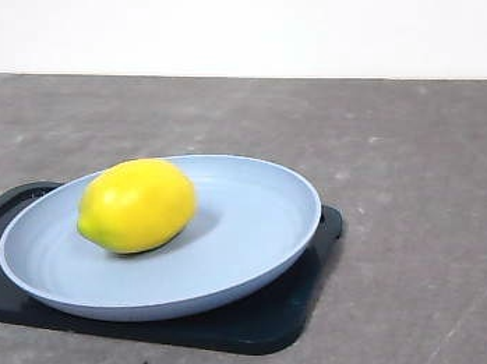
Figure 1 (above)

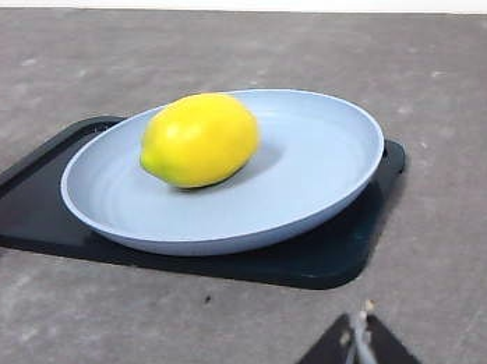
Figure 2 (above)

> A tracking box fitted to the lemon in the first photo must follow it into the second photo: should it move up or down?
Up.
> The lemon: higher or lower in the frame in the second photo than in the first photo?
Higher.
